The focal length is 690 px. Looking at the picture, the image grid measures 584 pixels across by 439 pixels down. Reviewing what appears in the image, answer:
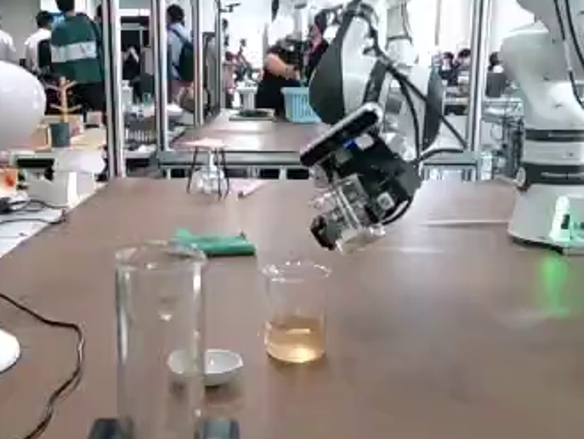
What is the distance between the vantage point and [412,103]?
35.13 inches

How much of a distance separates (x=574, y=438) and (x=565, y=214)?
2.313 ft

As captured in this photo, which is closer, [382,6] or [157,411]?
[157,411]

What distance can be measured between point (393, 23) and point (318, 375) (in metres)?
0.469

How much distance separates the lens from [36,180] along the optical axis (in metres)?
1.680

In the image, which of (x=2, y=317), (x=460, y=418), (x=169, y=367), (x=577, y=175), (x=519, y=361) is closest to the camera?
(x=169, y=367)

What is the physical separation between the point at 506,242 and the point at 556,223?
0.297 ft

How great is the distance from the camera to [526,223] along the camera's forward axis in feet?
4.351

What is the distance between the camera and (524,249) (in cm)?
128.1

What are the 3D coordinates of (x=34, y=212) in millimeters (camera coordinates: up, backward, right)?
(17, -1572, -610)

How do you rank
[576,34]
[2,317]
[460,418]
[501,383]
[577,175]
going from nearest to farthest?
[460,418] → [501,383] → [2,317] → [576,34] → [577,175]

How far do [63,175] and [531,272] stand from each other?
1.146 m

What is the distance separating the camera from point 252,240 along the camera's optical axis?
131.2 centimetres

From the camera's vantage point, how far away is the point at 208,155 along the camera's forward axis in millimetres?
1905

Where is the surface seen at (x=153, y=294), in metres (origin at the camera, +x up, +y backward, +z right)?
(-0.015, -0.135, -0.028)

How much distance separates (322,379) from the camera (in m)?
0.741

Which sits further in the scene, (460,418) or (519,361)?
(519,361)

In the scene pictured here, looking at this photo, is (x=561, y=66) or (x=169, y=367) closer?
(x=169, y=367)

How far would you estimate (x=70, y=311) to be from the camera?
36.10 inches

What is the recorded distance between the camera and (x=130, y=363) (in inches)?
5.39

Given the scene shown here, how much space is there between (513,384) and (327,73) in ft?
1.391

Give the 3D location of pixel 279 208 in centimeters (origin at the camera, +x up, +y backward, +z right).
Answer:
(2.4, -161.2, -3.3)

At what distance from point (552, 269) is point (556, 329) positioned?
0.904ft
